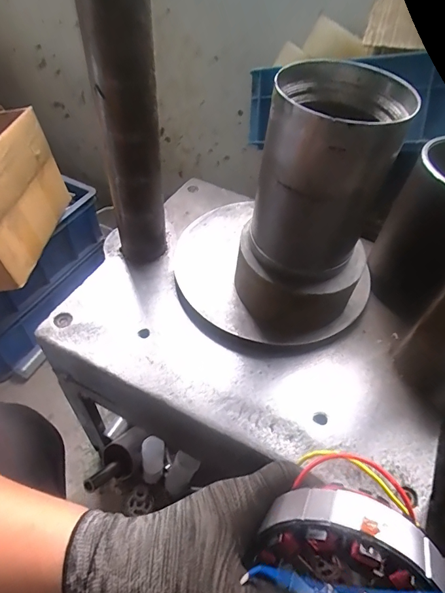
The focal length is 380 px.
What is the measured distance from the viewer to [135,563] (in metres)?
0.227

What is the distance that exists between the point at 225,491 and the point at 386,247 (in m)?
0.378

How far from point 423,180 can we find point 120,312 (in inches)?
15.08

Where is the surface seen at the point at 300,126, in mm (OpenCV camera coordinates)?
(62, -136, 306)

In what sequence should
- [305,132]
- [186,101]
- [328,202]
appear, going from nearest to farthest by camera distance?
[305,132] < [328,202] < [186,101]

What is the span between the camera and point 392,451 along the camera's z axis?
39.5cm

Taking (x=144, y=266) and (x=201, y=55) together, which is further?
(x=201, y=55)

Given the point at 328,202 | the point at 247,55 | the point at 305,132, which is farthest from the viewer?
the point at 247,55

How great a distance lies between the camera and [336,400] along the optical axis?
42.9 centimetres

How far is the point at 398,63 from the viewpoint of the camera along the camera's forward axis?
51.8cm

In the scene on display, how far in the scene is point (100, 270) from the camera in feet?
1.703

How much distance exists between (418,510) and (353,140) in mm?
340

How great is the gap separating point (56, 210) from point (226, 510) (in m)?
0.706

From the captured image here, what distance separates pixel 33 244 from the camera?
68.5 cm

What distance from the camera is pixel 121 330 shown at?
465 mm

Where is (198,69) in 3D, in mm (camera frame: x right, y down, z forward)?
(-59, -556, 937)

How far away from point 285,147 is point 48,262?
2.241ft

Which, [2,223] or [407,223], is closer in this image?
[407,223]

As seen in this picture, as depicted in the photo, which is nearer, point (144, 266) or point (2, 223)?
point (144, 266)

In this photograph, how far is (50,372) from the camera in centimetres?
88.6

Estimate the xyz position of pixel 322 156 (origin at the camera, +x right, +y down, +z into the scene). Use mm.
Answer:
(81, -113, 310)

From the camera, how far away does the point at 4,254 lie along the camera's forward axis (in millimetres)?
623

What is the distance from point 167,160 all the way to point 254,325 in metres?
0.851
